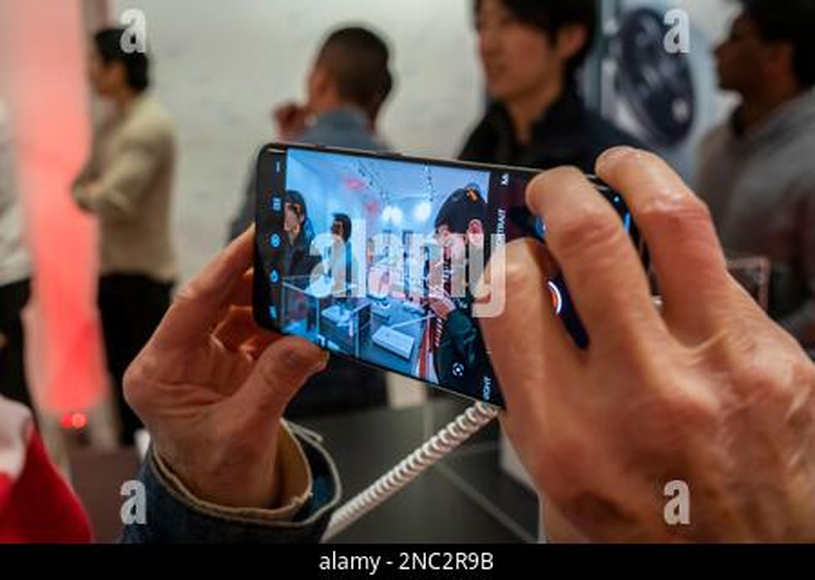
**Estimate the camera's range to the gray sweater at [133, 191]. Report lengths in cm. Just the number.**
489

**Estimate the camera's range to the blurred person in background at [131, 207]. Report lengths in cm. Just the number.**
475

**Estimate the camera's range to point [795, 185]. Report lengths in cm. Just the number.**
528

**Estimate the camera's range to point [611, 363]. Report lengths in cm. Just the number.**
191

